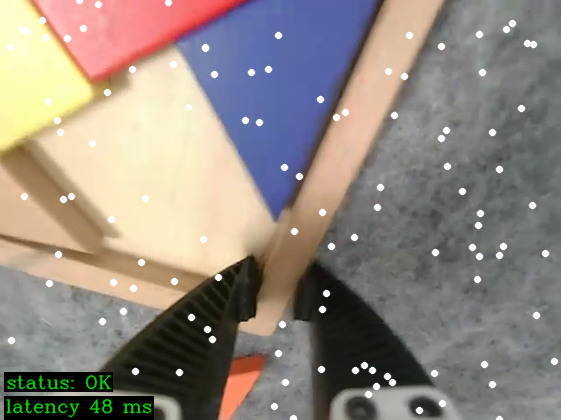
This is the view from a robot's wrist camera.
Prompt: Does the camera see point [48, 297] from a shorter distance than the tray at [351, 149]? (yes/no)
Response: no

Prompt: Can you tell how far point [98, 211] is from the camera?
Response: 12.2 cm

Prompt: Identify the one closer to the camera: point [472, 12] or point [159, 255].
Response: point [472, 12]

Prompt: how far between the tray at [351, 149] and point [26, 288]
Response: 11.6 cm

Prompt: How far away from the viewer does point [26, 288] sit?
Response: 13.2 cm

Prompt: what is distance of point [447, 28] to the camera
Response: 8.7 cm

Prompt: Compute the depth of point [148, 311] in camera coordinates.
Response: 13.5 cm

